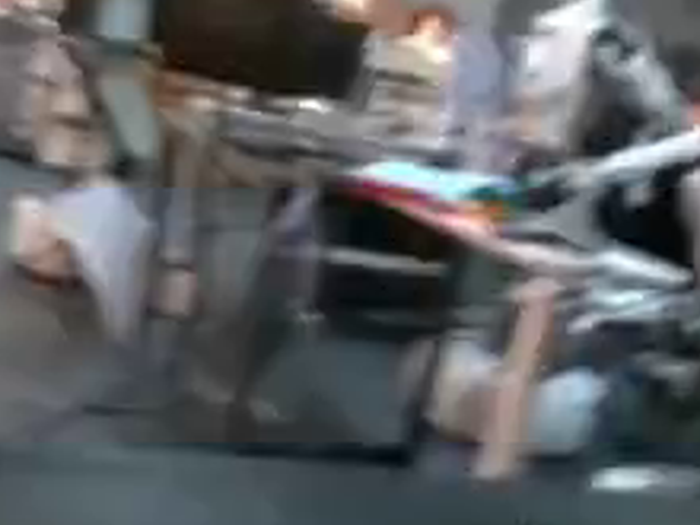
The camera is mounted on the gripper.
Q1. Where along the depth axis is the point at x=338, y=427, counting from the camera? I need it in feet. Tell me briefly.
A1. The point at x=338, y=427 is at a depth of 10.4 feet.

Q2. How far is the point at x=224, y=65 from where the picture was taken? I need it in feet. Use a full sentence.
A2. In camera coordinates, the point at x=224, y=65 has a depth of 7.9 feet.

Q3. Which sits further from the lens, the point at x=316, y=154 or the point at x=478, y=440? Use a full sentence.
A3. Of the point at x=478, y=440 and the point at x=316, y=154, the camera is farther from the point at x=478, y=440.

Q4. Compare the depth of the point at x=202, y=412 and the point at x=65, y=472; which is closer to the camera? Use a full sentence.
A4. Between the point at x=65, y=472 and the point at x=202, y=412, the nearer to the camera turns out to be the point at x=65, y=472.

